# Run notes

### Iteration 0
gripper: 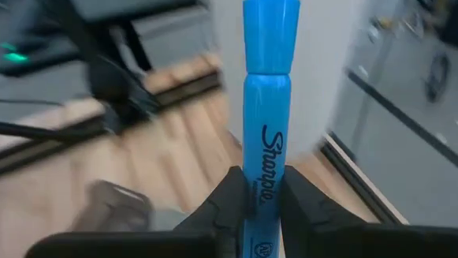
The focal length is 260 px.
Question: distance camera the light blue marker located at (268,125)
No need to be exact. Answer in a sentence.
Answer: From the lens, the light blue marker located at (268,125) is about 0.09 meters away.

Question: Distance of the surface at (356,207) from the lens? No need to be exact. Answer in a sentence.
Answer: Measured from the camera, the surface at (356,207) is 0.47 meters away.

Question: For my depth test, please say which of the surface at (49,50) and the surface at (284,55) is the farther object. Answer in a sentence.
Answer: Comparing the surface at (284,55) and the surface at (49,50), the more distant object is the surface at (49,50).

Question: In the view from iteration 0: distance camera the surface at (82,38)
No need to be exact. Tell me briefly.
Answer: The surface at (82,38) is at a depth of 0.52 meters.

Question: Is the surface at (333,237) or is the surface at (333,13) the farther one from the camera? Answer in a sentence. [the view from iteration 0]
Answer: Between the surface at (333,237) and the surface at (333,13), the more distant from the lens is the surface at (333,13).


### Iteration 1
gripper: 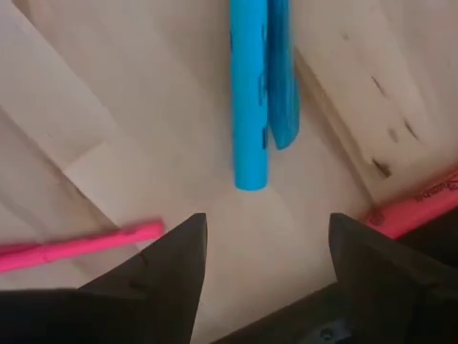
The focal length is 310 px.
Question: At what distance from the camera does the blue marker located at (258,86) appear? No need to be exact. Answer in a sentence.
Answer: From the viewpoint of this photo, the blue marker located at (258,86) is 0.14 meters away.

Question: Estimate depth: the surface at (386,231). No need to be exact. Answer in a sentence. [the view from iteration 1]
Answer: The surface at (386,231) lies at roughly 0.17 meters from the camera.

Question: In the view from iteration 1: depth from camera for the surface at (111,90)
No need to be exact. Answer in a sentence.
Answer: From the lens, the surface at (111,90) is about 0.16 meters away.

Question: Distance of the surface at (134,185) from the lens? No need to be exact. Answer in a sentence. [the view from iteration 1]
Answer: The surface at (134,185) lies at roughly 0.18 meters from the camera.

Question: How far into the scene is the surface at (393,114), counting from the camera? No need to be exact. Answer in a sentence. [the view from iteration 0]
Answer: Measured from the camera, the surface at (393,114) is 1.73 meters away.

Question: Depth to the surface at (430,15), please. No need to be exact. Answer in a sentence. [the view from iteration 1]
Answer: The z-distance from the camera to the surface at (430,15) is 0.14 meters.

